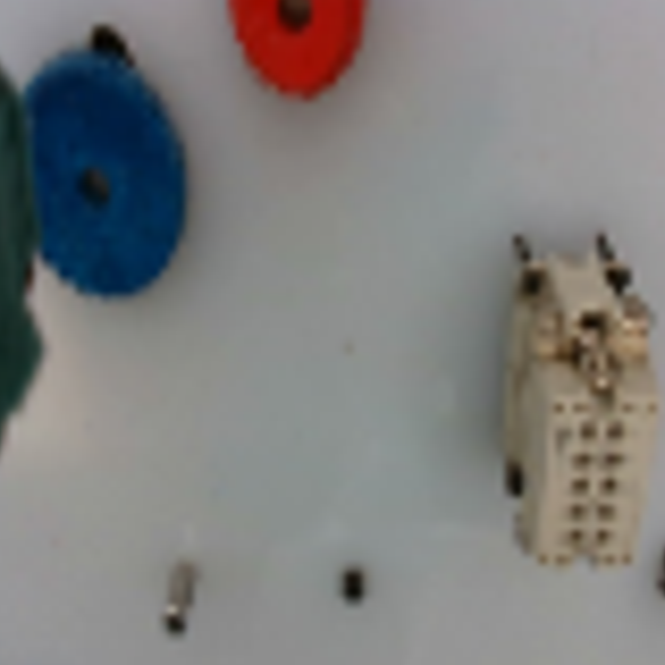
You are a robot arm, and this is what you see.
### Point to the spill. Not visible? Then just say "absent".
absent

